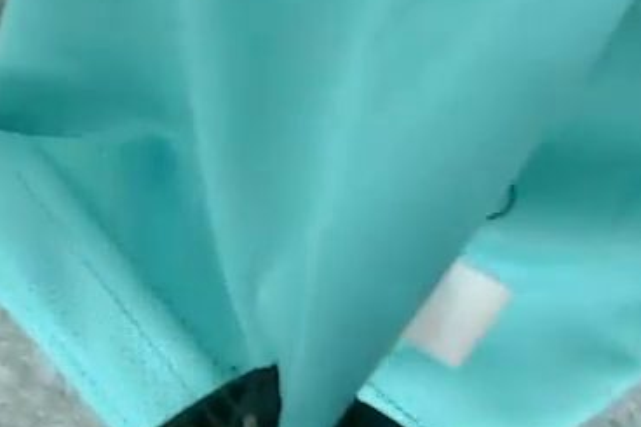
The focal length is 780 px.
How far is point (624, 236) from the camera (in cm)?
15.7
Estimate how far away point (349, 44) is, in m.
0.148
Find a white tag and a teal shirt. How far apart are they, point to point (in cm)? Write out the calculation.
White tag: pixel (469, 298), depth ≈ 16.9 cm
Teal shirt: pixel (284, 58), depth ≈ 15.1 cm
Difference across the image ≈ 6.1 cm
Depth difference = 16.9 − 15.1 = 1.8 cm
Total distance = √(difference across the image² + depth difference²) = √(6.1² + 1.8²) = 6.4 cm
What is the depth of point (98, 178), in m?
0.160
